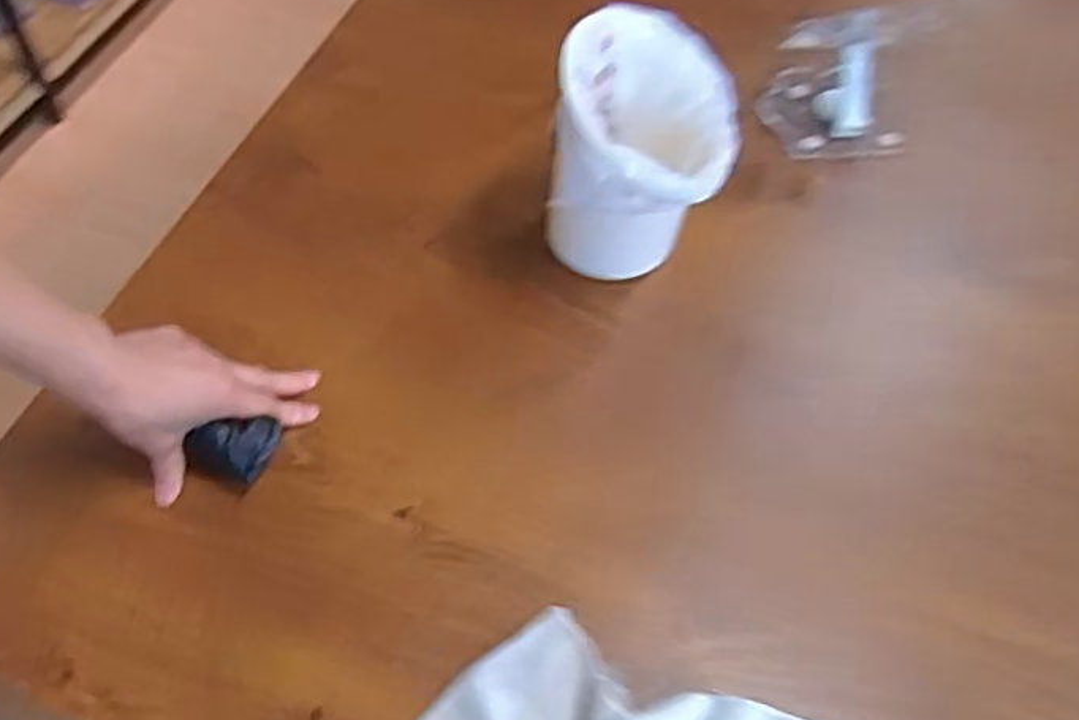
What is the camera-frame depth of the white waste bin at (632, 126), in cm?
69.6
